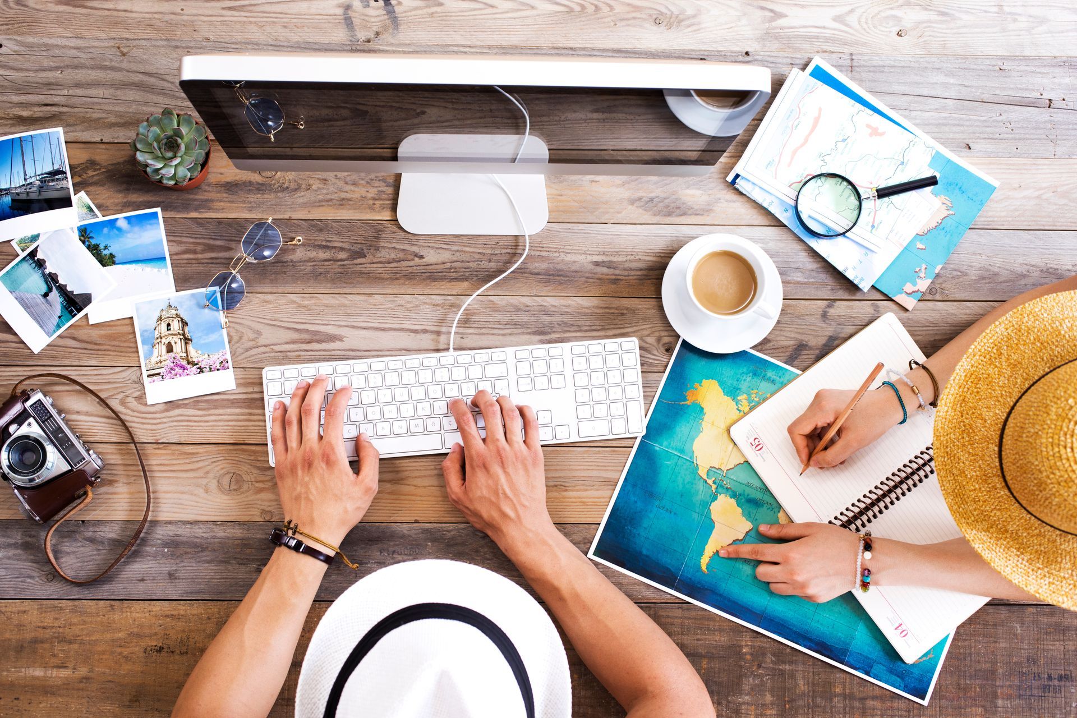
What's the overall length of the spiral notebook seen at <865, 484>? 0.347 m
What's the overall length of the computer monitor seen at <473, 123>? 0.494 m
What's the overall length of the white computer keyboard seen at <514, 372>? 0.425 m
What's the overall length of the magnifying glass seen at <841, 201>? 0.172 m
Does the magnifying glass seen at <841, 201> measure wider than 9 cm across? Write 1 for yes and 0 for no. 0
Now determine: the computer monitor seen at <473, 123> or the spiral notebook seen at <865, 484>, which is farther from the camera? the spiral notebook
